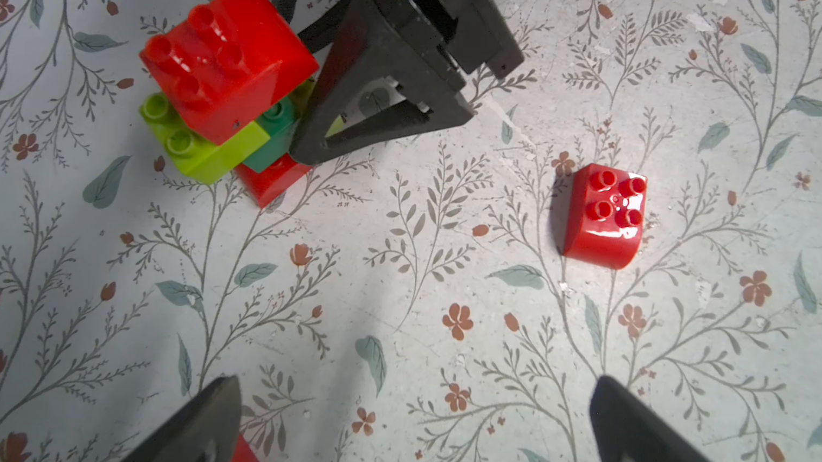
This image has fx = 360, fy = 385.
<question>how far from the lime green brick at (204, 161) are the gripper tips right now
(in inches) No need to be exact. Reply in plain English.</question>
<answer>Straight-line range from the fingertips to the lime green brick at (204, 161): 5 inches.</answer>
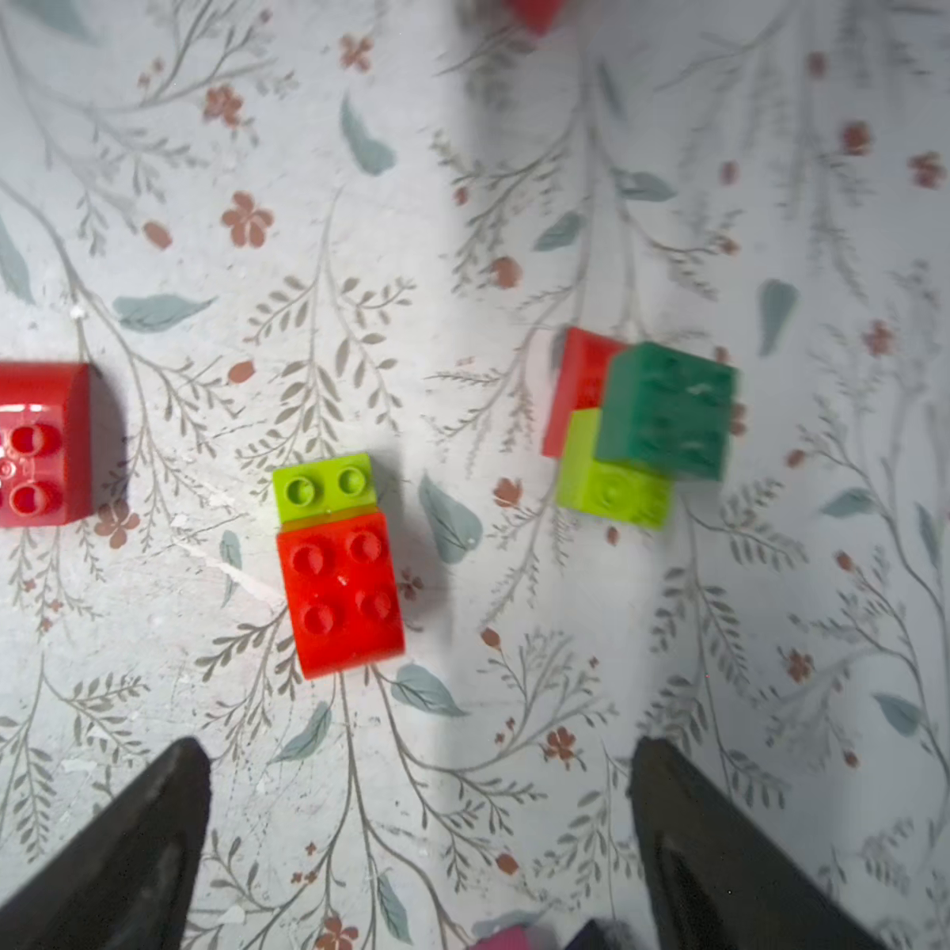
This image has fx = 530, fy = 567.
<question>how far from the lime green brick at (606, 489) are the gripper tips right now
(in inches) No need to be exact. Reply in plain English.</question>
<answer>Straight-line range from the fingertips to the lime green brick at (606, 489): 4 inches.</answer>
